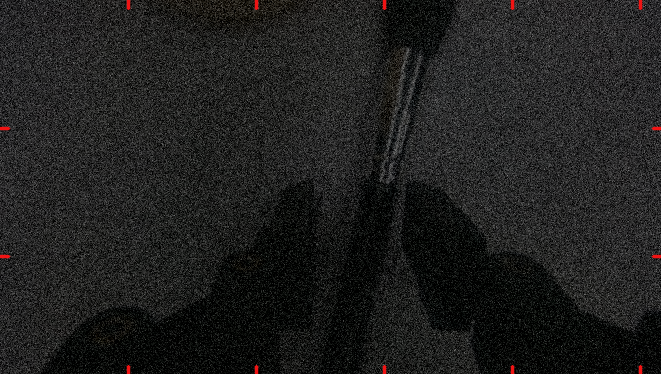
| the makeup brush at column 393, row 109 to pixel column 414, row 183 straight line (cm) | 2 |
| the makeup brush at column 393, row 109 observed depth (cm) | 10 |
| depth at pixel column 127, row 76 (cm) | 12 |
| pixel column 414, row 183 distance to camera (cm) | 10 |
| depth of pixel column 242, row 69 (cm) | 12 |
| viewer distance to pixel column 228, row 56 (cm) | 12 |
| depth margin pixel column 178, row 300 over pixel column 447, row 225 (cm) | 4 |
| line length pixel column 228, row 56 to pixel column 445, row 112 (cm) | 8 |
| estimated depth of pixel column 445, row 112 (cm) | 12 |
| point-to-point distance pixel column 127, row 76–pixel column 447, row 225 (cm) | 12 |
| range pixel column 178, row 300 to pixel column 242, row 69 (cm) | 8 |
